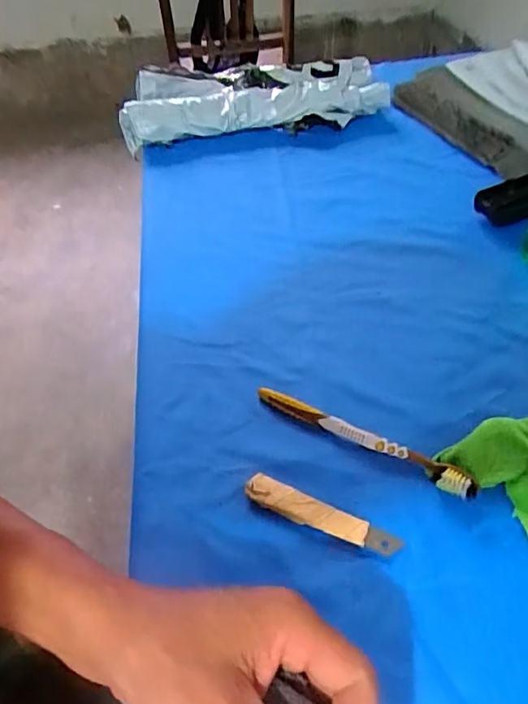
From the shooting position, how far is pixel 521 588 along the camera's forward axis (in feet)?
1.100

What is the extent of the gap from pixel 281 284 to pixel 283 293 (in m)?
0.016

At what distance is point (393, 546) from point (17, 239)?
5.716 ft

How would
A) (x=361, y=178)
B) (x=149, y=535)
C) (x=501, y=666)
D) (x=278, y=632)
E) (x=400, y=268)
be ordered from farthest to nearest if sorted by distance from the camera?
1. (x=361, y=178)
2. (x=400, y=268)
3. (x=149, y=535)
4. (x=501, y=666)
5. (x=278, y=632)

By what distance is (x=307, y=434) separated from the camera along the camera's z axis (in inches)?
16.59

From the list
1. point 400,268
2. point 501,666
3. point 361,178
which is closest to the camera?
point 501,666

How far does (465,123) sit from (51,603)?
759 mm

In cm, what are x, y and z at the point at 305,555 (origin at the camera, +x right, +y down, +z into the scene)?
(2.8, 13.7, 35.7)

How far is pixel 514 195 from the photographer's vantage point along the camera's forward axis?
23.86 inches

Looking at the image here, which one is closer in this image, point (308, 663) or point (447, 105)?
point (308, 663)

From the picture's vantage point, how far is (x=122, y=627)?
0.233 meters

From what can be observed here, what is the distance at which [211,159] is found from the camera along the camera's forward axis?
2.474 ft

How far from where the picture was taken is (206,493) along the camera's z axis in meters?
0.395

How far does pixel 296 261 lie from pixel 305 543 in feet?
1.028

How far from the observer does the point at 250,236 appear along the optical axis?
24.42 inches

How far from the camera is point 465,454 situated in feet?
1.255

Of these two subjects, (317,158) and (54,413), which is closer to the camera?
(317,158)

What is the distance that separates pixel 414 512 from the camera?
1.222 feet

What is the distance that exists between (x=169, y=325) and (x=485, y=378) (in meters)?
0.296

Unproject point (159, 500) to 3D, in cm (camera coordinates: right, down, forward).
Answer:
(-7.8, 11.1, 39.5)

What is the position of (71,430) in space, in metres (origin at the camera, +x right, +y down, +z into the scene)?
(-0.449, 0.182, 1.230)

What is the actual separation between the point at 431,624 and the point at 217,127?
2.271ft

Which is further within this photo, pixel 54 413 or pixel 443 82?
pixel 54 413
